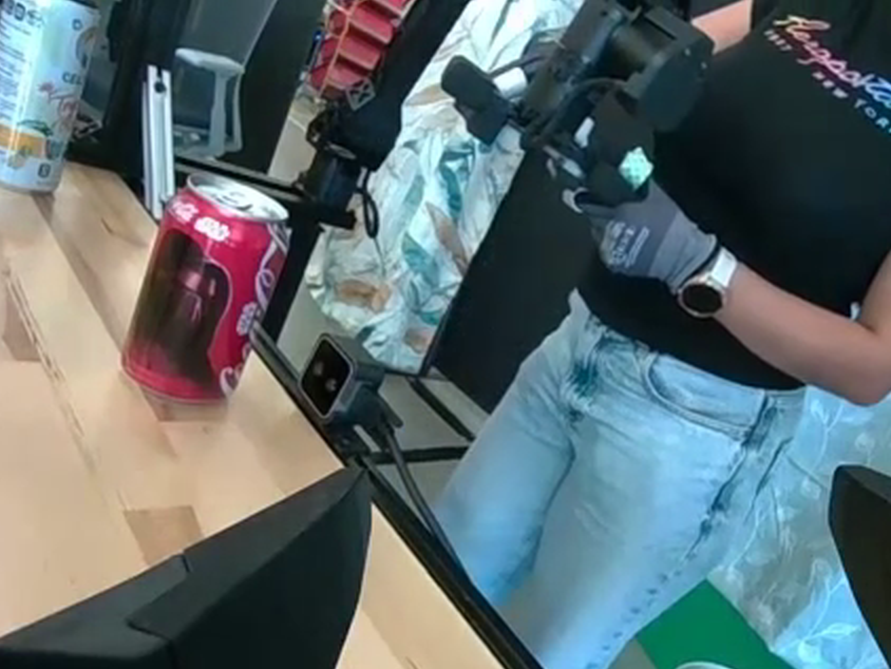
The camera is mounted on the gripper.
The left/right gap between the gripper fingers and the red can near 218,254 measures 18.9 centimeters left.
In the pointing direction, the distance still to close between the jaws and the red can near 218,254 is 27.4 centimeters.
